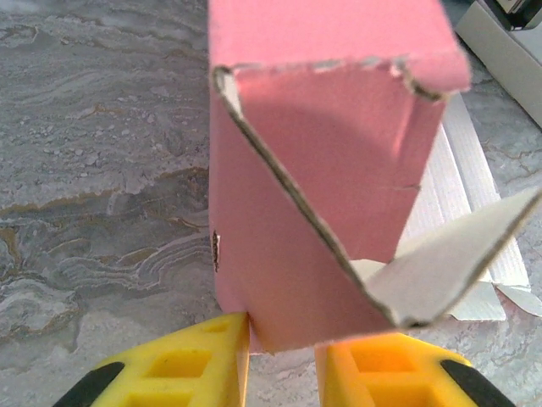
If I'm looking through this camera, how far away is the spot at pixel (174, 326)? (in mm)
About 140mm from the camera.
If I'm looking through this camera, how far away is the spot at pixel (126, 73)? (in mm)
About 192mm from the camera.
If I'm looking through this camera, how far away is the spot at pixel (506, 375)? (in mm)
About 168mm from the camera.
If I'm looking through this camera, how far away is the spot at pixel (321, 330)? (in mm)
About 61mm from the camera.
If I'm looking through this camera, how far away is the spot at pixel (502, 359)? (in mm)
About 172mm from the camera.
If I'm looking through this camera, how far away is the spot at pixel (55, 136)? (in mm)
About 164mm from the camera.
